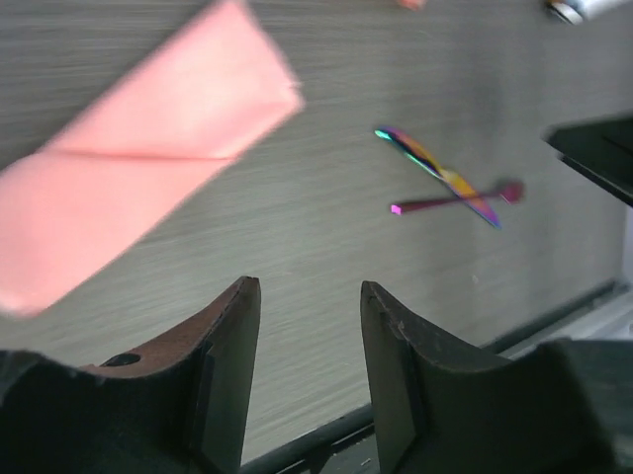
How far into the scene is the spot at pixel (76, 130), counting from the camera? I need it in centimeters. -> Its depth is about 23.8 cm.
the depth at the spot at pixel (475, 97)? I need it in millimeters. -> 423 mm, roughly.
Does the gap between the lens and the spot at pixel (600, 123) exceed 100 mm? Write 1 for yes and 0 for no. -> 1
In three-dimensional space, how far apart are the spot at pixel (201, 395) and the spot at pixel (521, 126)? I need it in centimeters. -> I get 50.6 cm.
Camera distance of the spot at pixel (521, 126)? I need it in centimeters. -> The camera is 46.7 cm from the spot at pixel (521, 126).
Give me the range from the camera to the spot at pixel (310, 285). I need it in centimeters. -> Maybe 36.3 cm.
